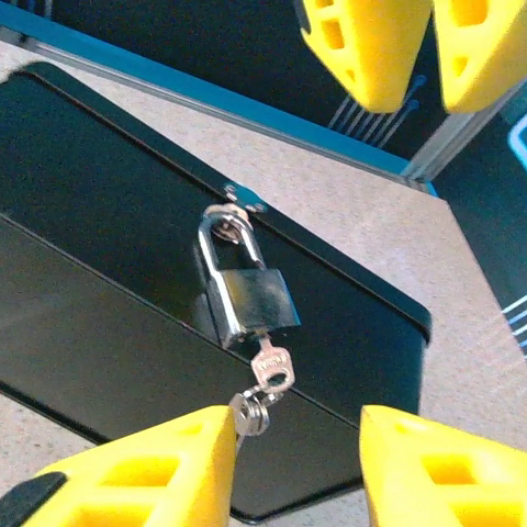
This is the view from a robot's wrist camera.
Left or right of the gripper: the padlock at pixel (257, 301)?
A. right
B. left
B
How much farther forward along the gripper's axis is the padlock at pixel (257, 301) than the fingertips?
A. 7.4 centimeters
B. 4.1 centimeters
A
